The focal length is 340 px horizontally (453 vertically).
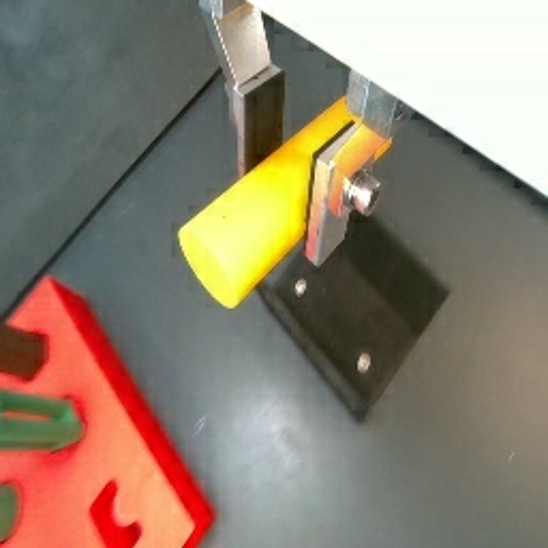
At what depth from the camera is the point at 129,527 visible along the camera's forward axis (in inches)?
10.94

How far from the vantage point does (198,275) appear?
0.141m

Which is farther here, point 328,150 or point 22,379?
point 22,379

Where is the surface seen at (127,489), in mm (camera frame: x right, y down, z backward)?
(-108, 123, -255)

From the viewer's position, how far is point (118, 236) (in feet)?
1.252

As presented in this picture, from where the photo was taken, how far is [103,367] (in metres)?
0.296

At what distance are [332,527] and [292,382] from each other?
92 millimetres

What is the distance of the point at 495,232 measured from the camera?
303 mm

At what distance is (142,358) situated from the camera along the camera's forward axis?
0.336m

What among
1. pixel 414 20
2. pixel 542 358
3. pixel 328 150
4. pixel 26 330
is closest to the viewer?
pixel 414 20

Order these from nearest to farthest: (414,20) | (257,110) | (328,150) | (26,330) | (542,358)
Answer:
(414,20) < (328,150) < (257,110) < (542,358) < (26,330)

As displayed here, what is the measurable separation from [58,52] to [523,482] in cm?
51.4

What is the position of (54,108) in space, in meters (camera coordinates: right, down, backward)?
(-0.229, -0.136, -0.356)

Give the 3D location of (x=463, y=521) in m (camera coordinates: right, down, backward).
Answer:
(0.148, 0.139, -0.250)

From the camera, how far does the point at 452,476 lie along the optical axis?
259mm

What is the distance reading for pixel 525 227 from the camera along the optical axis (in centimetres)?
29.9

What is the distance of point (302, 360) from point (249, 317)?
6.0 cm

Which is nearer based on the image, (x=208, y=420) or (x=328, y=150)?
(x=328, y=150)

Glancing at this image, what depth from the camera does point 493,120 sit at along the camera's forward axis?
62 mm

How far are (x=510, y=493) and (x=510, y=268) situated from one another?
138mm

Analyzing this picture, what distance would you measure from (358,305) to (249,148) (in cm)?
19.1

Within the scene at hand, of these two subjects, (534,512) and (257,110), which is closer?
(257,110)
